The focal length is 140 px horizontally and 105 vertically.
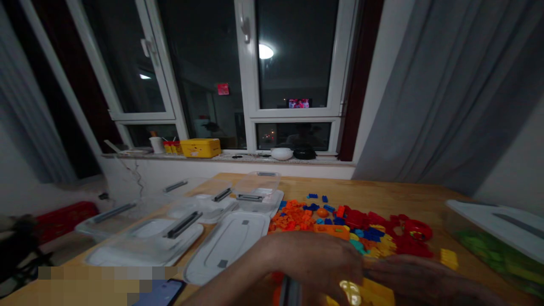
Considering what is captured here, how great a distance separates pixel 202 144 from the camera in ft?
2.964

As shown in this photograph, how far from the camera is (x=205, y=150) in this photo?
91.3 cm

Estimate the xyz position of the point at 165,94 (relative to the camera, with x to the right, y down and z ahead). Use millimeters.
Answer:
(-781, -555, 965)

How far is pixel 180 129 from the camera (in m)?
1.047

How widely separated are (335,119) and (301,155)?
1.198 ft

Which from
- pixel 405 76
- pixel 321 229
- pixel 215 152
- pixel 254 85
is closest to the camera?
pixel 321 229

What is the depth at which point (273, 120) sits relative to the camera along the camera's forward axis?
926mm

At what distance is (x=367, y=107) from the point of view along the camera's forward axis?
682 mm

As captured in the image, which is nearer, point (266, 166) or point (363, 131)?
point (363, 131)

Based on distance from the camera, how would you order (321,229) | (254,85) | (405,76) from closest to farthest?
(321,229) → (405,76) → (254,85)

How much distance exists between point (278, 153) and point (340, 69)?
70.9 centimetres

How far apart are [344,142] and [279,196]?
0.532 meters

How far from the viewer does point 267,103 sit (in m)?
0.906

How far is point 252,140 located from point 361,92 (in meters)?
0.731

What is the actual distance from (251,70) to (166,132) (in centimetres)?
88.0

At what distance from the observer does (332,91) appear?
2.642 ft

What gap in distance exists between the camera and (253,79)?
2.747ft

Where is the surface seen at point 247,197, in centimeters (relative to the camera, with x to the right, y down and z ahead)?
(-10.2, 21.0, 48.7)

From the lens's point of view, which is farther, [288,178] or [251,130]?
[251,130]

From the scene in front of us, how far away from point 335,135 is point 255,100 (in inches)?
23.41

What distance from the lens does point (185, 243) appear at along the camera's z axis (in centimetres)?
38.0

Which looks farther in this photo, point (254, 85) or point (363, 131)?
point (254, 85)

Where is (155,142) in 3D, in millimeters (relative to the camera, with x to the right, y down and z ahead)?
(-912, -115, 1030)
